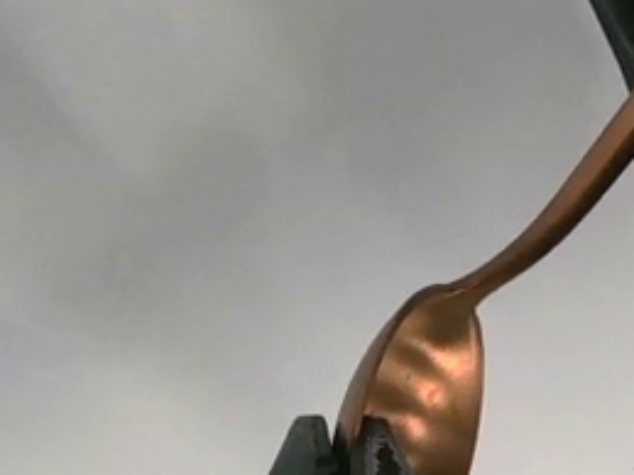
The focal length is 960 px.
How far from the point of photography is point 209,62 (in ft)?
0.619

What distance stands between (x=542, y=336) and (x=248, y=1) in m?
0.124

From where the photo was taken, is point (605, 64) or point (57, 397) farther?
point (605, 64)

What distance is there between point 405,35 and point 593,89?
0.056 metres

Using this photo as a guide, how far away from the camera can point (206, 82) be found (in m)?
0.190

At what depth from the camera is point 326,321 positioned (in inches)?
8.76

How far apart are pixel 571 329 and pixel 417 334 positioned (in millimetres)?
125

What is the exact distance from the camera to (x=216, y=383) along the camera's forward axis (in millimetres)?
216

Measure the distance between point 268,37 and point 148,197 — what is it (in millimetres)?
40

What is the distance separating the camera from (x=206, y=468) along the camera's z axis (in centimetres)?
22.3

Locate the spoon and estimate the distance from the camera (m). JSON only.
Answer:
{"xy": [422, 383], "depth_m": 0.149}

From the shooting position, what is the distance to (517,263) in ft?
0.500

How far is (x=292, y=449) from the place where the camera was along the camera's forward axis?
0.407 feet

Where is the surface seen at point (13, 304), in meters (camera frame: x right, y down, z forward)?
(-0.060, 0.013, 0.189)

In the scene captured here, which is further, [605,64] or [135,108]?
[605,64]

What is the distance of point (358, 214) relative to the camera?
215 mm

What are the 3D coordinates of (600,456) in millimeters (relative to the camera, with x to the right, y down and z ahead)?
(88, 68, 285)
